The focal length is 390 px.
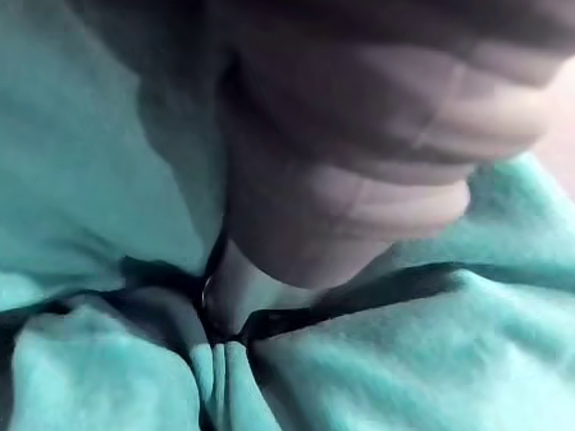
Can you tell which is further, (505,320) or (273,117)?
(505,320)

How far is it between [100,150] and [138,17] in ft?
0.090

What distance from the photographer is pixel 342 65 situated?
0.169 ft

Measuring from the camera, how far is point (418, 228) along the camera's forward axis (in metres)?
0.072

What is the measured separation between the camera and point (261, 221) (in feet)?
0.242

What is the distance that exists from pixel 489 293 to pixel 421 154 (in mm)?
43

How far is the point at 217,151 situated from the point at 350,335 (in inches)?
1.91

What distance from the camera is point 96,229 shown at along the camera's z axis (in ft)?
0.255

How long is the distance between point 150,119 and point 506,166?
75mm

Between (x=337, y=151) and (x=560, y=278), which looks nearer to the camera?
(x=337, y=151)

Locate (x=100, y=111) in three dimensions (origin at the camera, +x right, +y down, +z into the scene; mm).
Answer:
(-38, -21, 75)

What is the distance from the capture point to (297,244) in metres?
0.074

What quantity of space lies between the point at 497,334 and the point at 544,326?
0.040ft

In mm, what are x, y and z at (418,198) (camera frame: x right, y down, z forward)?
(22, -3, 69)

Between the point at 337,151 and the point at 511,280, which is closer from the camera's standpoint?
the point at 337,151

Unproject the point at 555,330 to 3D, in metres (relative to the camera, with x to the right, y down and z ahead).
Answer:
(0.057, 0.025, 0.088)

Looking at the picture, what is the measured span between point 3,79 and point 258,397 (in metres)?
0.082

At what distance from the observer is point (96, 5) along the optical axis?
72 millimetres

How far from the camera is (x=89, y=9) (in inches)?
2.84

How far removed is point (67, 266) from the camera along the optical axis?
0.081 meters

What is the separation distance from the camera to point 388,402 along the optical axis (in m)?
0.078
